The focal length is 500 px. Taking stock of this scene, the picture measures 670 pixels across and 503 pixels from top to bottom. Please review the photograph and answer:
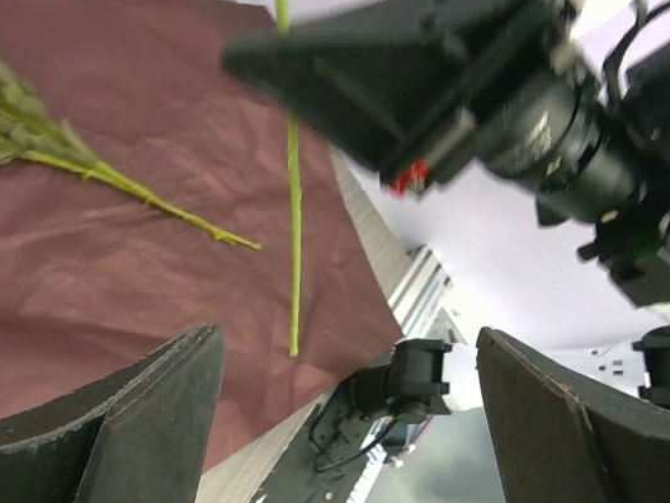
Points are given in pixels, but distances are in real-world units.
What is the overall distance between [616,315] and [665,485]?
80.8 cm

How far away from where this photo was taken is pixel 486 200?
75.7cm

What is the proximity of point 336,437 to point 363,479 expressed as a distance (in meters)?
0.070

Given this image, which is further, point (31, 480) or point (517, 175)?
point (517, 175)

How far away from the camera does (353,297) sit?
0.695 meters

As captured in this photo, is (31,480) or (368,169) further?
(368,169)

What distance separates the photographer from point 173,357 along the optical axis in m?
0.114

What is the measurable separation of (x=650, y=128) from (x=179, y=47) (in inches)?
21.79

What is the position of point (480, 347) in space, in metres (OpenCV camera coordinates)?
(0.042, 0.028, 0.142)

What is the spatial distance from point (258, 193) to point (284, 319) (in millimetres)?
161

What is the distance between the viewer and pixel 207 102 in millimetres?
618

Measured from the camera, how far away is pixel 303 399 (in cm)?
57.4

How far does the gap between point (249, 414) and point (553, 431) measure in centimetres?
47.7

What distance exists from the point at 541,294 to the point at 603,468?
2.585ft

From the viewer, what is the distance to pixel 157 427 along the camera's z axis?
0.100 metres

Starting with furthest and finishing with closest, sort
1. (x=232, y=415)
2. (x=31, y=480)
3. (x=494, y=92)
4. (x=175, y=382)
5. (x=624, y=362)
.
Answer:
1. (x=232, y=415)
2. (x=624, y=362)
3. (x=494, y=92)
4. (x=175, y=382)
5. (x=31, y=480)

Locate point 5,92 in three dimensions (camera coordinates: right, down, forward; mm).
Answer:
(-278, -134, 437)

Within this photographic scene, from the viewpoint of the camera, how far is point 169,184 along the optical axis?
54.9 cm

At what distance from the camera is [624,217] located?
0.258m

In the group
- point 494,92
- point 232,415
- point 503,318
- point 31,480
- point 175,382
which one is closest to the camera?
point 31,480

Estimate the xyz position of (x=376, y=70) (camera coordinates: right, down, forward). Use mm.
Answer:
(17, -72, 200)

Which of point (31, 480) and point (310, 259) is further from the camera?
point (310, 259)

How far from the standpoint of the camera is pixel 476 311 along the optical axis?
2.912 feet
